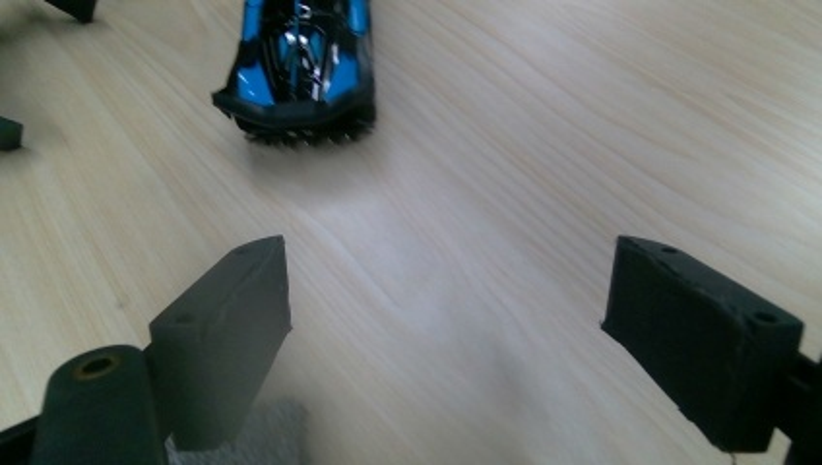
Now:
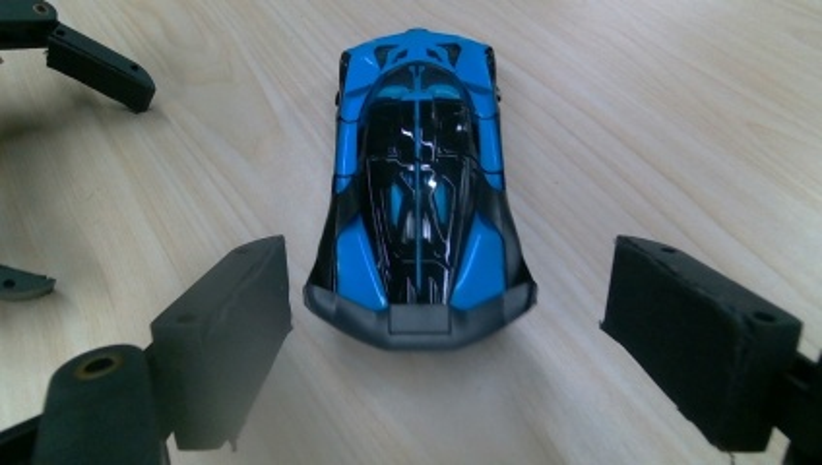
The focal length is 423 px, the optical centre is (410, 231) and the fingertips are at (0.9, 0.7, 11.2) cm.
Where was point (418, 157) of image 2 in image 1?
[298, 15]
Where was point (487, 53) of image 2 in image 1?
out of view
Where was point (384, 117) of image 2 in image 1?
out of view
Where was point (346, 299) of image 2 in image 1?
[244, 100]
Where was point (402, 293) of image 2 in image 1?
[285, 97]
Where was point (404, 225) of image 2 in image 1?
[287, 59]
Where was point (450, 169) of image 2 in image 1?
[322, 21]
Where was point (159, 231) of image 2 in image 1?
[108, 102]
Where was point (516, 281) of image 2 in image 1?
[364, 80]
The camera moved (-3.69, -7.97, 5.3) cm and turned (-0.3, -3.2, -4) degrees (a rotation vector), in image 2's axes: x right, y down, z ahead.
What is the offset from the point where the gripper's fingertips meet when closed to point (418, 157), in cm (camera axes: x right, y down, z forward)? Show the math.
Same point in image 1: (298, 15)
Lens distortion: small
Corrected for the turn = (298, 15) rotated by (0.3, 3.2, 4) degrees = (338, 8)
Disparity in y = 8 - 157 = -149 px
Pixels from centre = 8 - 231 = -223 px
Depth = (focal length * move down - pixels from centre * move ahead) / disparity = (423 * (-7.97) - (-223) * 5.3) / (-149) = (-3371.31 - (-1181.9)) / (-149) = -2189.41 / (-149) = 14.7 cm
Right of the camera = (x - centre x) * depth / focal length = (418 - 410) * 14.7 / 423 = 0.3 cm
Down from the camera = (y - centre y) * depth / focal length = (157 - 231) * 14.7 / 423 = -2.6 cm
Offset = (right, down, depth) - fingertips = (0.3, -2.6, 14.7) - (0.9, 0.7, 11.2) = (-0.6, -3.3, 3.5) cm
Would closing now pinch that exact spot? no
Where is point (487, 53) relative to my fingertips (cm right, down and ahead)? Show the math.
Same point in image 1: out of view, so can't triangulate
Depth: about 18.1 cm
Right of the camera = (x - centre x) * depth / focal length = (487 - 410) * 18.1 / 423 = 3.3 cm
Down from the camera = (y - centre y) * depth / focal length = (53 - 231) * 18.1 / 423 = -7.6 cm
Offset = (right, down, depth) - fingertips = (3.3, -7.6, 18.1) - (0.9, 0.7, 11.2) = (2.4, -8.3, 6.9) cm
Would closing now pinch that exact spot? no
